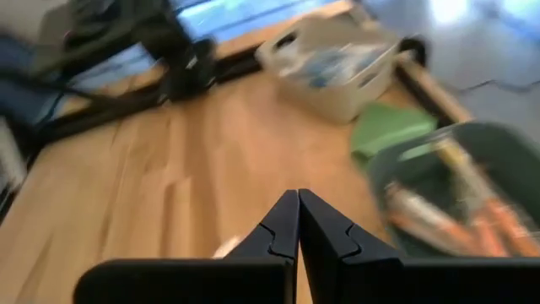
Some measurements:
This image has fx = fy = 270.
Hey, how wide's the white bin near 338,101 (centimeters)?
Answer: roughly 22.1 cm
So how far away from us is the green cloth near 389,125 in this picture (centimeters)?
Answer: The green cloth near 389,125 sits about 37.4 cm away.
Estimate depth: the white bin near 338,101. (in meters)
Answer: Its depth is about 0.383 m.
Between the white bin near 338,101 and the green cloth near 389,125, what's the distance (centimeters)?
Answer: Estimated: 7.6 cm.
